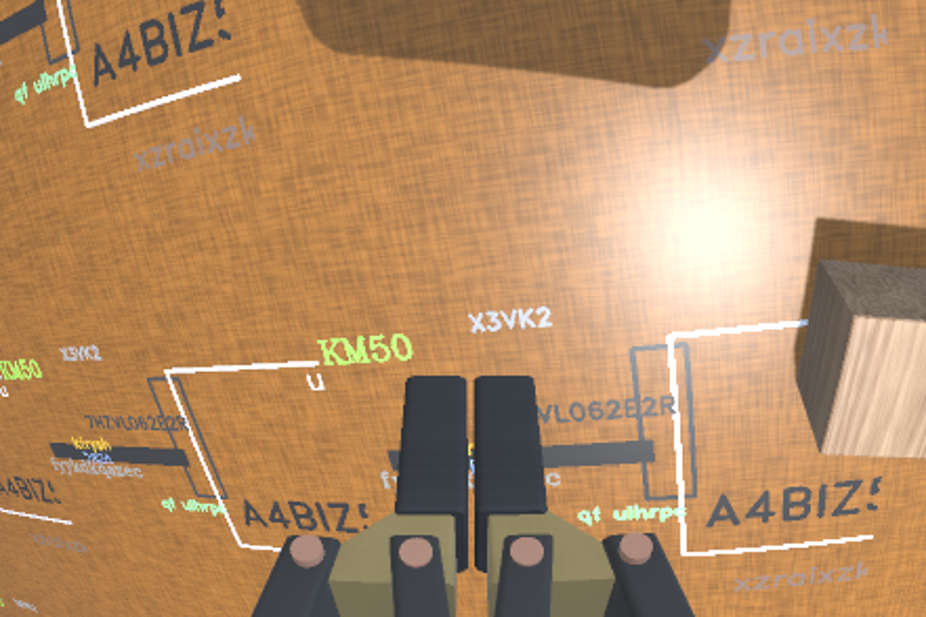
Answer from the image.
Measured along the approach axis, the fingertips are short of the block by 0.07 m.
To line the gripper up with the block, it needs to move 0.15 m right.
Along the gripper's pointing direction, pixel (337,87) lies ahead of the fingertips by 0.20 m.
The side-to-side move that centers the gripper on pixel (719,345) is 0.11 m right.
To be level with pixel (719,345), the gripper must still advance 0.13 m.
Centering the tool tip on pixel (337,87) calls for a sideways translation of 0.06 m left.
